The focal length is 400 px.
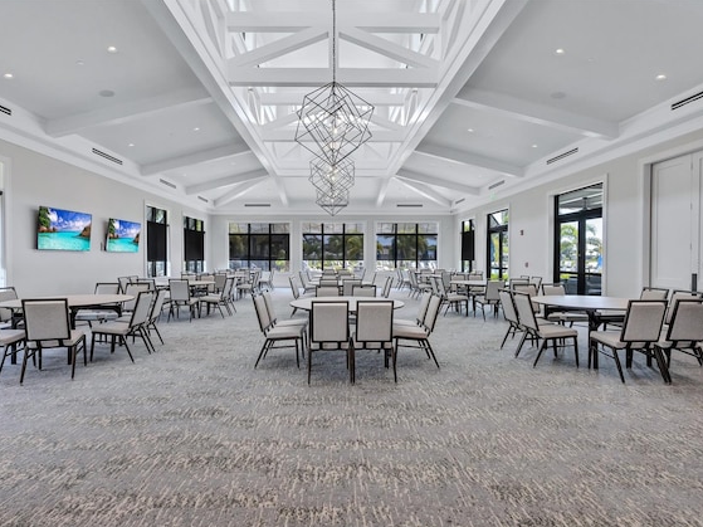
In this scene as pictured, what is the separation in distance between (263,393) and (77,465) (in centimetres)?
159

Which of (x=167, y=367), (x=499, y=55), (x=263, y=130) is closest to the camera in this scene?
(x=167, y=367)

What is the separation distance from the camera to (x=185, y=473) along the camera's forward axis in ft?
7.63

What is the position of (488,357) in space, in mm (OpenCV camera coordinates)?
(1741, 1207, 5122)

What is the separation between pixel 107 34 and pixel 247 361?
431cm

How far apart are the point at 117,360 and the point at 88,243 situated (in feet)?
14.5

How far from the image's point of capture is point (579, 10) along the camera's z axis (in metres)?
4.36

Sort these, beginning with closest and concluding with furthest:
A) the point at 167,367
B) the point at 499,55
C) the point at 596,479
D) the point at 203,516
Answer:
the point at 203,516
the point at 596,479
the point at 167,367
the point at 499,55

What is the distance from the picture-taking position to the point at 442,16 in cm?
580

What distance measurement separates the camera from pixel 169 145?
29.6 feet

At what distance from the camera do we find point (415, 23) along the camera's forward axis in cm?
572

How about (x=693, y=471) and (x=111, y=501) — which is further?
(x=693, y=471)

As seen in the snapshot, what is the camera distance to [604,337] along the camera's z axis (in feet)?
14.3

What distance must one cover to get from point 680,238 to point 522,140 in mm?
3550

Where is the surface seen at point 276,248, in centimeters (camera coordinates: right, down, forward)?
(-329, -65, 1700)

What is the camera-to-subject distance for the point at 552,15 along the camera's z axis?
448cm

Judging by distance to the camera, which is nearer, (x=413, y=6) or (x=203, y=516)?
(x=203, y=516)

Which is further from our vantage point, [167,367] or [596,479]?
[167,367]

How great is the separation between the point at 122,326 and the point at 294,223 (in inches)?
484

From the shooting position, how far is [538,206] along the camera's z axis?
10118 mm

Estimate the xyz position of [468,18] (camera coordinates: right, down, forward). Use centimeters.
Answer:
(144, -304, 497)

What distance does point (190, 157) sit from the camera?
393 inches

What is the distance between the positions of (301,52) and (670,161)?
7.24 m
